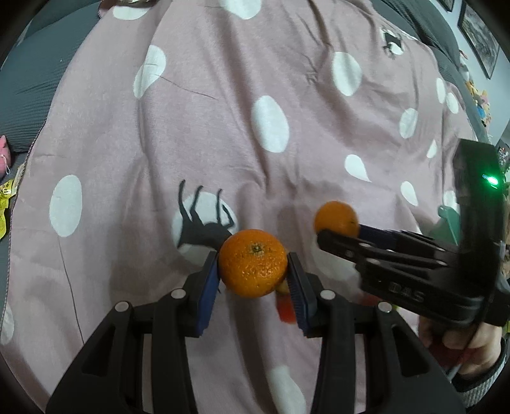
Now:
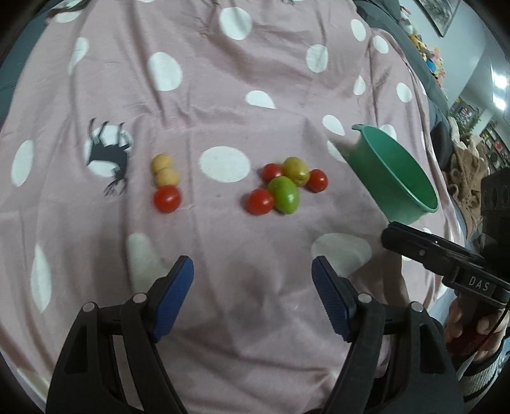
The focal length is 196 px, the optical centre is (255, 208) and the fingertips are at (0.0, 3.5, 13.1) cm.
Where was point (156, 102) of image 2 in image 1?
[259, 164]
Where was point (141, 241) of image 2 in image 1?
[285, 374]
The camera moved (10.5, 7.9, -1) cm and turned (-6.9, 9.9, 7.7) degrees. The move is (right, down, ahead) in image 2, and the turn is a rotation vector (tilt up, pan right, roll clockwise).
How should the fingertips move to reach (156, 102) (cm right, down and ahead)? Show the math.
Match in image 1: (259, 164)
Lens distortion: too large to triangulate
Depth ≈ 22.8 cm
Right of the camera ≈ -14.5 cm
Down from the camera ≈ -15.4 cm
Offset = (right, down, depth) - fingertips = (-14.5, -15.4, 22.8) - (0.0, 3.5, 13.1) = (-14.5, -18.9, 9.7) cm
Would the fingertips close on that exact spot? no
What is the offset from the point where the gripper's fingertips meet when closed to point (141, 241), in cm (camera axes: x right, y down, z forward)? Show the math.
Match in image 1: (285, 374)
Lens distortion: too large to triangulate
Depth ≈ 13.1 cm
Right of the camera ≈ -8.8 cm
Down from the camera ≈ 2.6 cm
Offset = (right, down, depth) - fingertips = (-8.8, 2.6, 13.1) - (0.0, 3.5, 13.1) = (-8.8, -0.9, 0.0) cm
Would the fingertips close on that exact spot? no
